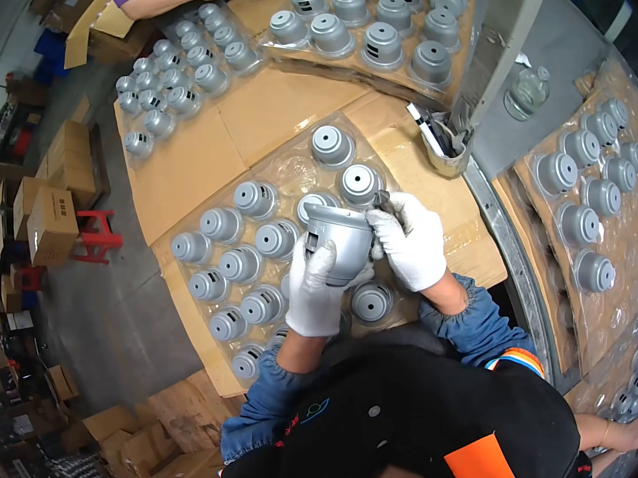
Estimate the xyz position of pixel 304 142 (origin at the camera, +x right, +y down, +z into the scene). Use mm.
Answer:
(-30, -220, 594)

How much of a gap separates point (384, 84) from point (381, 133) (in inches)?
4.55

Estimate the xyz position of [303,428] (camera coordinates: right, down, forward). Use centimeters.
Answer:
(-0.9, 18.9, 22.5)

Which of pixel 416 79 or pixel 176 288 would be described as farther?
pixel 176 288

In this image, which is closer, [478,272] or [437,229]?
[437,229]

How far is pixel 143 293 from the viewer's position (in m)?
1.68

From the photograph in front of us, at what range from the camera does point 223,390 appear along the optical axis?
64.7 centimetres

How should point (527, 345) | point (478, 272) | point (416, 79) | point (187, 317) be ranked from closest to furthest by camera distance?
1. point (527, 345)
2. point (416, 79)
3. point (478, 272)
4. point (187, 317)

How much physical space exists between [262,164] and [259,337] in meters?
0.42

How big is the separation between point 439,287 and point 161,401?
2093 mm

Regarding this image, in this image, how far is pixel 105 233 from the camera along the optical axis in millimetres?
1583

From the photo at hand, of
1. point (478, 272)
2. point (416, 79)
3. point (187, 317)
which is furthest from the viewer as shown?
point (187, 317)

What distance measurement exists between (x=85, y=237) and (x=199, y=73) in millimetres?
1652

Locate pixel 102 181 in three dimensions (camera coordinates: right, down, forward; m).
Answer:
(-1.817, -0.502, 1.742)

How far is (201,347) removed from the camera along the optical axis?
0.67 m

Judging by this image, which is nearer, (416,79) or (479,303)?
(479,303)

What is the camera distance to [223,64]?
25.48 inches

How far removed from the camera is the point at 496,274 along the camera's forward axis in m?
0.49

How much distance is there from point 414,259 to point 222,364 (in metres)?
0.61

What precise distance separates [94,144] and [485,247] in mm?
2862

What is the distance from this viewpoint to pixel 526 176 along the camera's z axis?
0.41 metres

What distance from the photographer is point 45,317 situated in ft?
7.06

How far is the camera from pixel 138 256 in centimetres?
171.6
